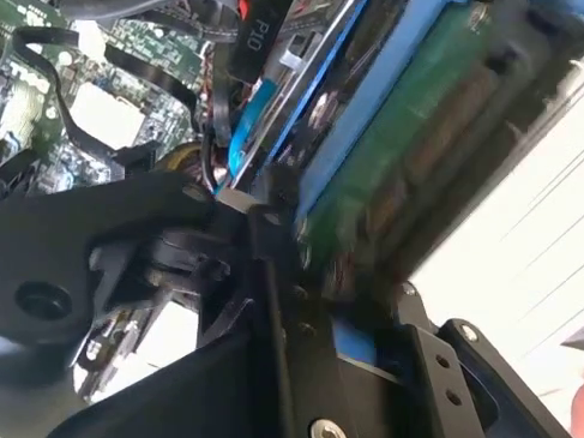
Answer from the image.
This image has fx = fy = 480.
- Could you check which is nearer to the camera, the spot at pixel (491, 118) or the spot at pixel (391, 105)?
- The spot at pixel (491, 118).
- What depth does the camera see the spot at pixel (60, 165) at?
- 14 inches.
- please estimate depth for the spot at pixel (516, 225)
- 15 inches.
